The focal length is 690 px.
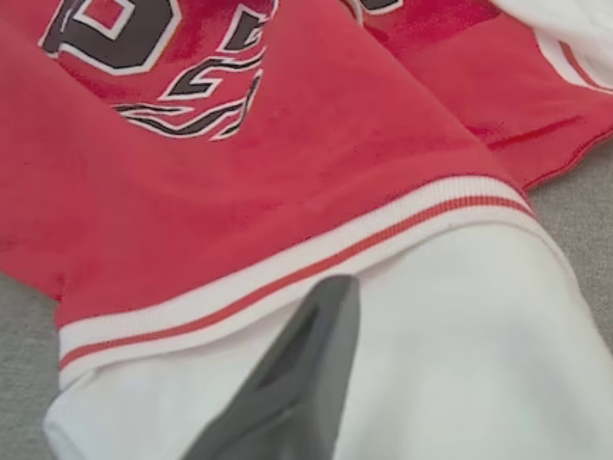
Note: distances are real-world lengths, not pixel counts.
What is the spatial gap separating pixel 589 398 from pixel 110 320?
0.122 m

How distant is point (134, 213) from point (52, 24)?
0.415ft

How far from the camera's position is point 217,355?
6.97 inches

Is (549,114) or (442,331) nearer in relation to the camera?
(442,331)

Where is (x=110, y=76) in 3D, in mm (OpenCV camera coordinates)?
(-68, -56, 289)

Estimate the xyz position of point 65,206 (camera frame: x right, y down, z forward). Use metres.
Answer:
(-0.068, -0.006, 0.233)

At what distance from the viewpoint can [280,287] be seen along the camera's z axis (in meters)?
0.179

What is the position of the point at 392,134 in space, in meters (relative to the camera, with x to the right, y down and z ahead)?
(0.025, -0.028, 0.202)

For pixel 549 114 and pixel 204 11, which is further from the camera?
pixel 204 11

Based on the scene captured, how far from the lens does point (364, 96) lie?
21.4cm

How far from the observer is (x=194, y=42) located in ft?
0.976

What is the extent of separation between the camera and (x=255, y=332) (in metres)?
0.176

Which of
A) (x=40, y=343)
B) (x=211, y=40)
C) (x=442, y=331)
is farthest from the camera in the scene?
(x=211, y=40)

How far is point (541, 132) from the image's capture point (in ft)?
0.723

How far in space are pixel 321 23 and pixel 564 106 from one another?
8.5 centimetres

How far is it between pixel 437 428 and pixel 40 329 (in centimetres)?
12.4

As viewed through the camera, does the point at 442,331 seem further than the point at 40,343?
No

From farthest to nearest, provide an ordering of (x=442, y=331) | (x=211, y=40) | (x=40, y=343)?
(x=211, y=40)
(x=40, y=343)
(x=442, y=331)

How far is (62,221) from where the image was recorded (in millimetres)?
230

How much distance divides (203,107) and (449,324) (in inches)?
5.78

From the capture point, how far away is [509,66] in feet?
0.833

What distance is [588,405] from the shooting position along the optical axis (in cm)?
12.6
